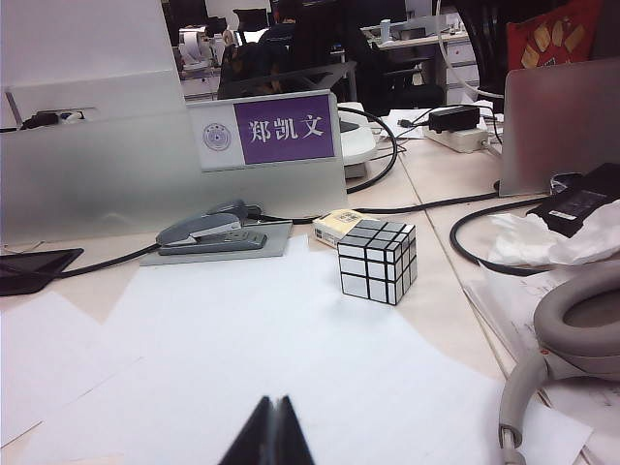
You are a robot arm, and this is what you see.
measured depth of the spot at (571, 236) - 442 millimeters.
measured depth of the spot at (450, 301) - 403 millimeters.
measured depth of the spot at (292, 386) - 333 millimeters.
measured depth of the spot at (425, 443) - 276 millimeters.
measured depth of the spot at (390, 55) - 3762 millimeters.
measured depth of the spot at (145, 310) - 454 millimeters.
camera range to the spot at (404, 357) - 345 millimeters.
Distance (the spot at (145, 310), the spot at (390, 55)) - 3753 millimeters.
